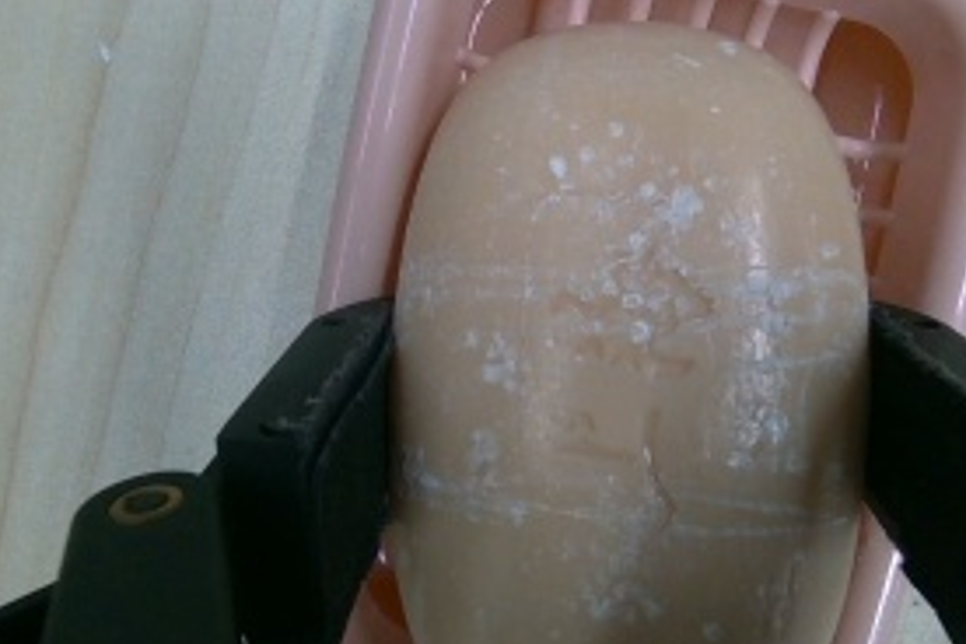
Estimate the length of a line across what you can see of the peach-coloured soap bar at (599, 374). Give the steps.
Physical size: about 4.8 cm
Opposite edges: (398, 368), (864, 383)
Apparent size = sqrt((864 - 398)^2 + (383 - 368)^2) = 466 px
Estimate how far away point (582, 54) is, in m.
0.079
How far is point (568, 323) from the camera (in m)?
0.072
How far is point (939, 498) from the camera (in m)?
0.076
